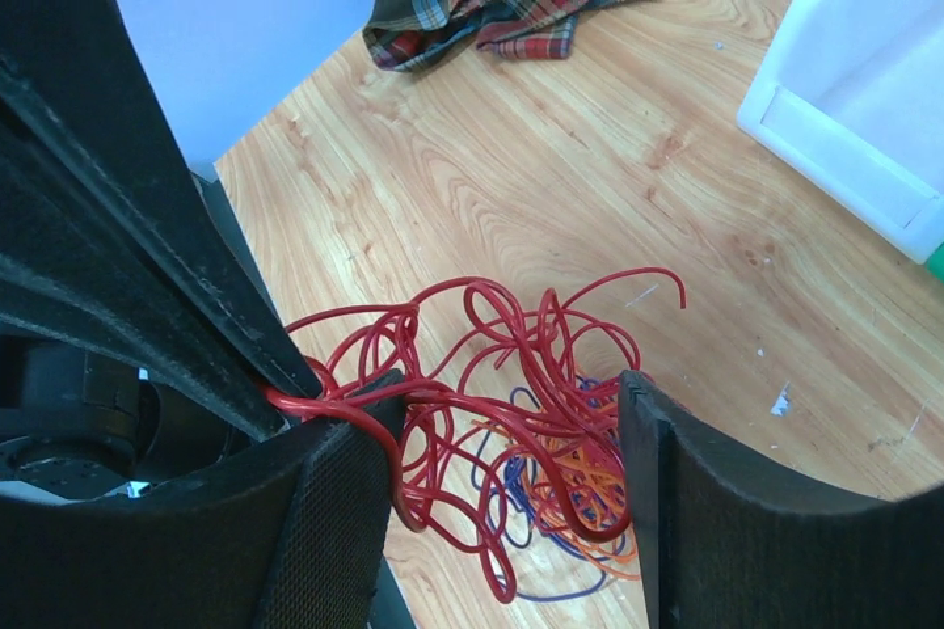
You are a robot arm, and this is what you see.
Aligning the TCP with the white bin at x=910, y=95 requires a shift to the right.
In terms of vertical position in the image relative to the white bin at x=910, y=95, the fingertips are further down.
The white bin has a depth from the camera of 30 cm.
